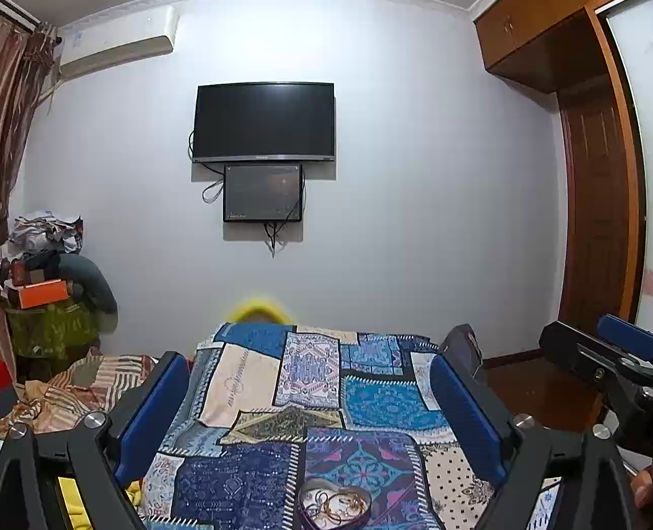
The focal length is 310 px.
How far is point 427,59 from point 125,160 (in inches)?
75.44

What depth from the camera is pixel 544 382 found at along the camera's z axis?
1633 mm

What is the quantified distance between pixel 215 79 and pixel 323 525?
1.90 meters

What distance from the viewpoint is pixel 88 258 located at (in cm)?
147.1

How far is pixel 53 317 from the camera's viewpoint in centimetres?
106.5

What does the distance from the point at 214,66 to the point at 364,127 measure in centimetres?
93.6

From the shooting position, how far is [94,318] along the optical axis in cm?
144.3

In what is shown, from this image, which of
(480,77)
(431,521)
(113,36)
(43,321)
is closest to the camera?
(431,521)

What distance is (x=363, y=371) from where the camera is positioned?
87.2 cm

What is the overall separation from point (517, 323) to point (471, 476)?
73.17 inches

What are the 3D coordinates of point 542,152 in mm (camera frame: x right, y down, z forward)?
(1570, -807, 1757)

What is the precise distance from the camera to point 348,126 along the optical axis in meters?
1.58

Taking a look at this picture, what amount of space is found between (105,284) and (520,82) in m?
3.01

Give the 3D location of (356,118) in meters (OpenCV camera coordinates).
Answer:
(0.172, -0.802, 1.583)

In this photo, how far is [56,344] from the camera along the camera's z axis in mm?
1068

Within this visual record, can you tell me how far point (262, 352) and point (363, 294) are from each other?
36.55 inches

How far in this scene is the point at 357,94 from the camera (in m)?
1.56

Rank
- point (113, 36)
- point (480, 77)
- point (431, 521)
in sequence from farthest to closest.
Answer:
1. point (480, 77)
2. point (113, 36)
3. point (431, 521)

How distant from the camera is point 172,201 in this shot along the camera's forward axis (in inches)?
59.71

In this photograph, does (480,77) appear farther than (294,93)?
Yes

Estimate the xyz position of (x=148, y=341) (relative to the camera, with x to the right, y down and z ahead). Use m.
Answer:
(-1.039, 0.449, 1.582)

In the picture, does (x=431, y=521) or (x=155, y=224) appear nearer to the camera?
(x=431, y=521)

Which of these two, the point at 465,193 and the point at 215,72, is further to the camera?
the point at 465,193
